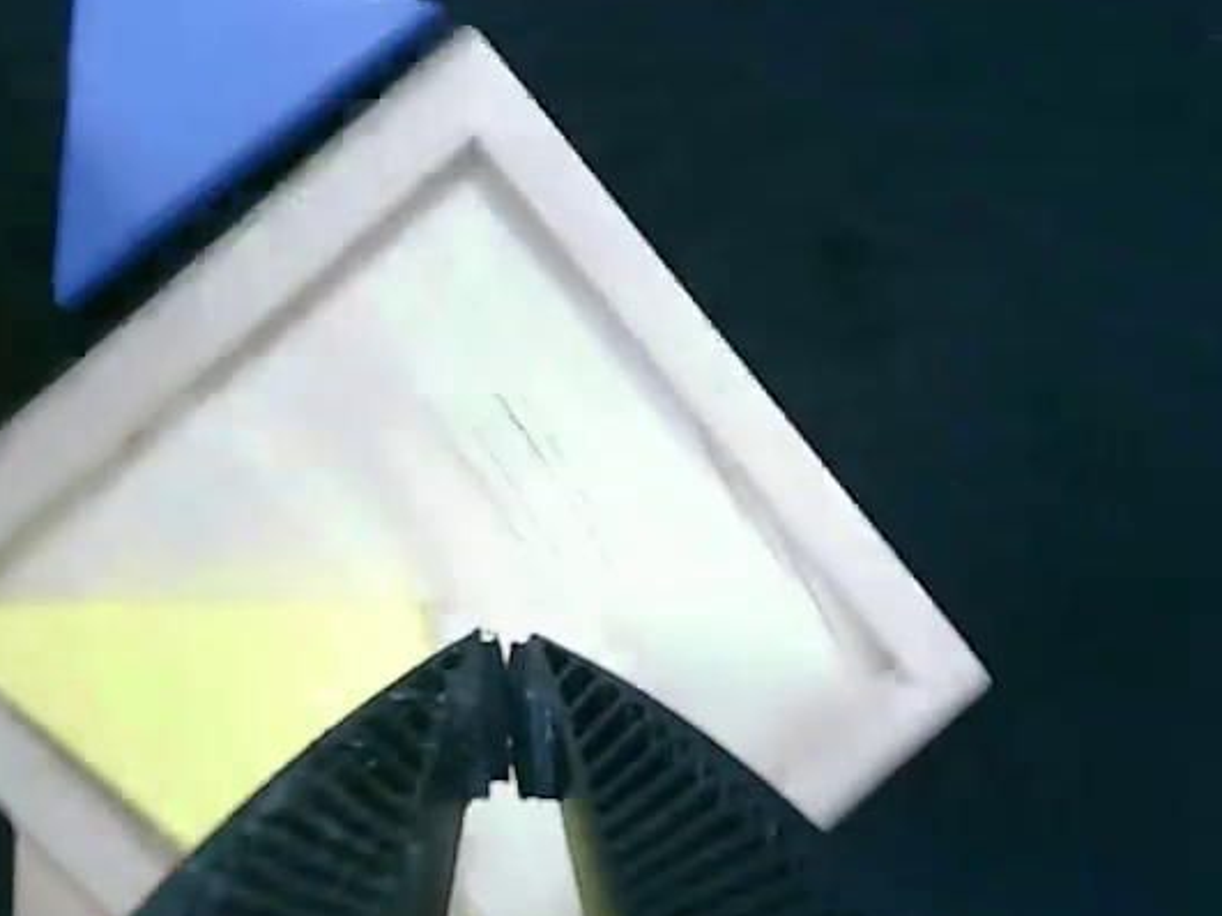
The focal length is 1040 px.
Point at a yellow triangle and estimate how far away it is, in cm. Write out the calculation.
Position in the image: (182, 700)
Opposite edges: (173, 604), (173, 838)
Size in pixels = 838 − 604 = 234 px
Actual size ≈ 3.6 cm
Distance = focal length × actual size / size in pixels = 1040 × 3.6 / 234 = 16.0 cm
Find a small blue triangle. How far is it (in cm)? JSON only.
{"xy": [189, 79], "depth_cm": 14.6}
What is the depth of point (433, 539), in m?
0.163
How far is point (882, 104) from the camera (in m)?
0.169
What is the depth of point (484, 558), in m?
0.164
